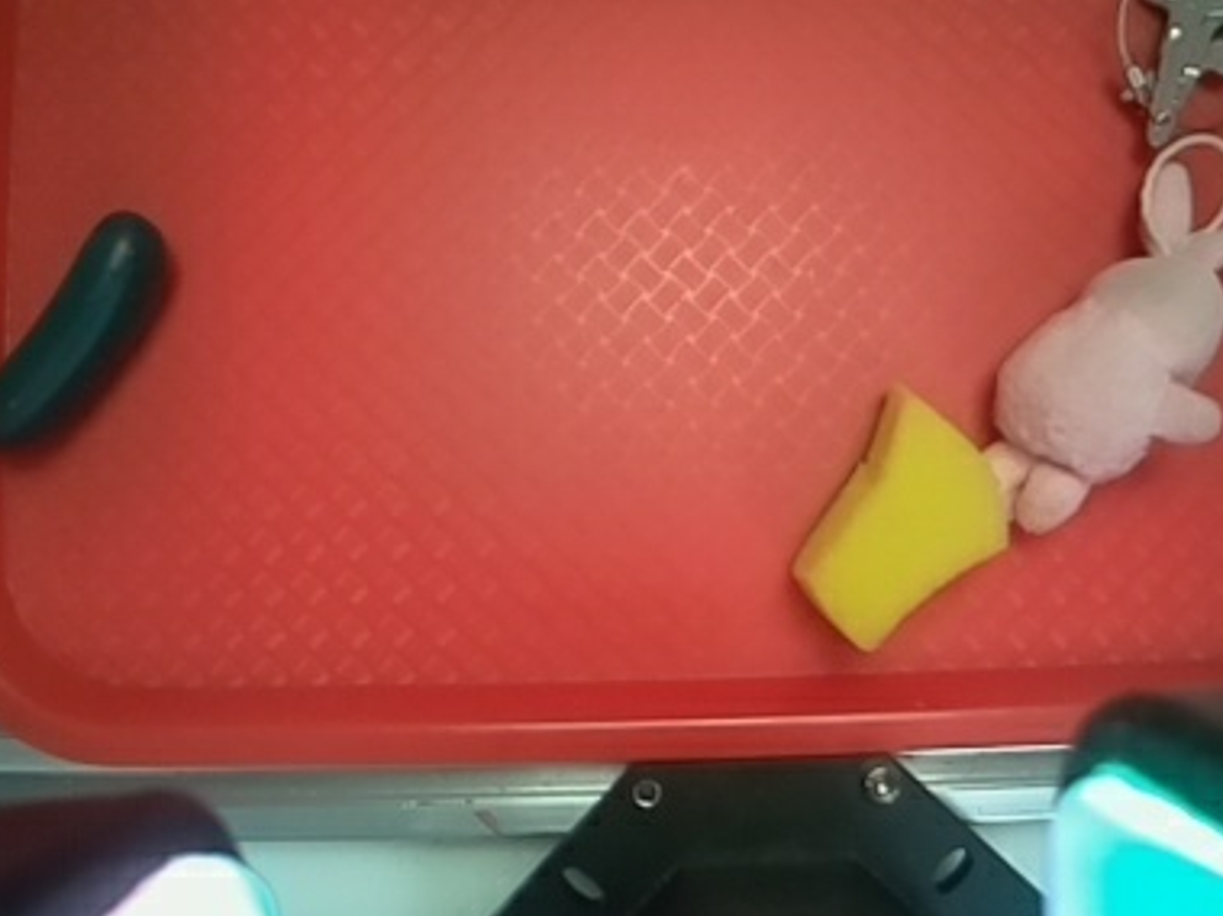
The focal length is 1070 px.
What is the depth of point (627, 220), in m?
0.289
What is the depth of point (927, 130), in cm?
29.1
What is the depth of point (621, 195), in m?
0.290
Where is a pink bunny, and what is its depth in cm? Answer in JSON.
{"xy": [1124, 359], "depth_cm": 25.3}
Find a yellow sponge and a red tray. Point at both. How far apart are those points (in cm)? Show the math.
Yellow sponge: pixel (901, 520), depth ≈ 25.3 cm
Red tray: pixel (501, 562), depth ≈ 28.4 cm
Gap across the image ≈ 10.1 cm
Depth gap = 28.4 - 25.3 = 3.1 cm
Distance = √(gap across the image² + depth gap²) = √(10.1² + 3.1²) = 10.6 cm
